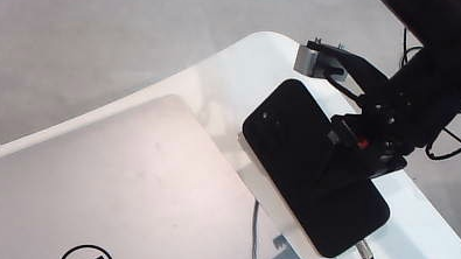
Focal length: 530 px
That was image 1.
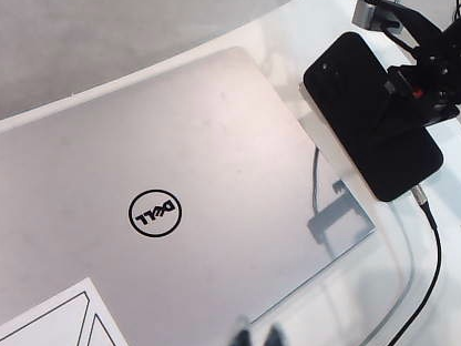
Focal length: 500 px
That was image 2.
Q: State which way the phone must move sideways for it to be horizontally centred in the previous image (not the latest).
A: Left.
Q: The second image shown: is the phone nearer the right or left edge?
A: Right.
